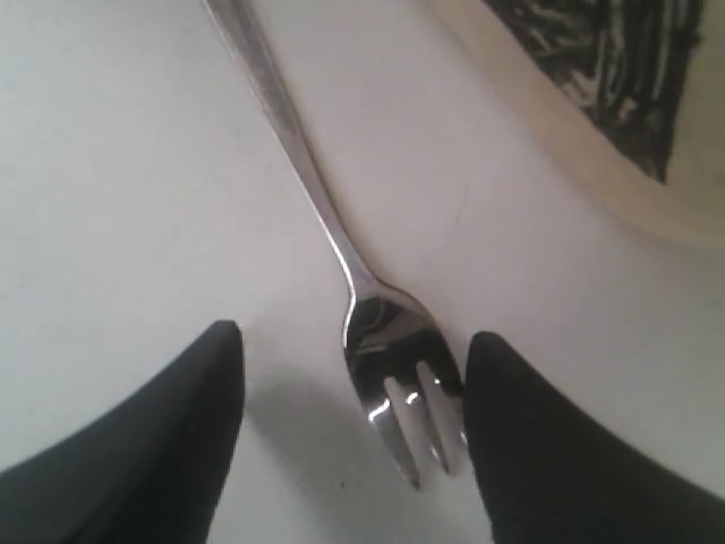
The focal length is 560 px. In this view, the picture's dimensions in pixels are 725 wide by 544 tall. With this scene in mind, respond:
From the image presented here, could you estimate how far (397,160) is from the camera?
13.8cm

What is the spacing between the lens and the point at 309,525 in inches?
5.10

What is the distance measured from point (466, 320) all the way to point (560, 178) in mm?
44

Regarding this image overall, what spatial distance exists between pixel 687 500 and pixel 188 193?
11.0 cm

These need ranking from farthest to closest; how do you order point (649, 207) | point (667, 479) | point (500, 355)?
point (649, 207) > point (500, 355) > point (667, 479)

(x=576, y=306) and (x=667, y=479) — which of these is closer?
(x=667, y=479)

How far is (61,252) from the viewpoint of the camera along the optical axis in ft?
0.414

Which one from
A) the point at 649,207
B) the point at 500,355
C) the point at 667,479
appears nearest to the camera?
the point at 667,479

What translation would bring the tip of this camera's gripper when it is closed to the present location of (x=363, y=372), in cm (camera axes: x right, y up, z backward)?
(0.1, 0.3, -1.3)

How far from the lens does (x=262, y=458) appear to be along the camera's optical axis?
12.9 cm

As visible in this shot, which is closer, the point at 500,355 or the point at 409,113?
the point at 500,355

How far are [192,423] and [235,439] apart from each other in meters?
0.017

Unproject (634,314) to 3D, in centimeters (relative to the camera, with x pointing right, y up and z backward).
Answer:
(6.9, -1.7, -14.2)

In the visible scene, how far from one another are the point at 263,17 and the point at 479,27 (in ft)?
0.172

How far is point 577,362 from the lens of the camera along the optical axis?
5.48 inches

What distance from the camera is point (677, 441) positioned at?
0.462 feet

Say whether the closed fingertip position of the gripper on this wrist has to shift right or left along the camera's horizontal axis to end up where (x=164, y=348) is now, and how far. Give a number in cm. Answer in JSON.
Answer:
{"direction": "left", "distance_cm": 4.4}

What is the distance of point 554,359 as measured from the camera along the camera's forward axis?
139 mm

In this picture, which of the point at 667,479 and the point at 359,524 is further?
the point at 359,524

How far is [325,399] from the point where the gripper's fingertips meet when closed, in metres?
0.014

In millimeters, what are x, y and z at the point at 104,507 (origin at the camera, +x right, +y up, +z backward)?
(-28, -29, -63)

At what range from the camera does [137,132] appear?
130mm

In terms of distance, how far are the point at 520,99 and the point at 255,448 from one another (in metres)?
0.106

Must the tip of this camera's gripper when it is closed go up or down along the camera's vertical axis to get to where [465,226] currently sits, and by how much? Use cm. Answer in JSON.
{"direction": "up", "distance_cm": 3.8}

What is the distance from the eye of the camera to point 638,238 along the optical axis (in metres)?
0.144

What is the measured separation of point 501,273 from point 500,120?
0.039 meters

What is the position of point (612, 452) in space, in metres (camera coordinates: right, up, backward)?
(0.036, -0.029, -0.080)
